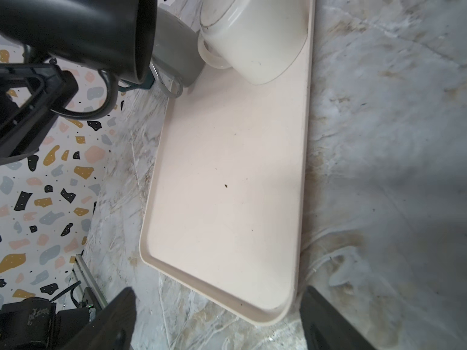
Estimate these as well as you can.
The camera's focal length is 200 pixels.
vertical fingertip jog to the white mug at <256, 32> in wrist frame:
up: 12 cm
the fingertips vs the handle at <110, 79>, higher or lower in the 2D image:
lower
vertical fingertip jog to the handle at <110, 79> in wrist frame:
up: 8 cm
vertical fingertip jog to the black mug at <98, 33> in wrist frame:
up: 11 cm
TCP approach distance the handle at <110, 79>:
12 cm
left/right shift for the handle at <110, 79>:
left: 9 cm
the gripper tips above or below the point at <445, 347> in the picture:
above
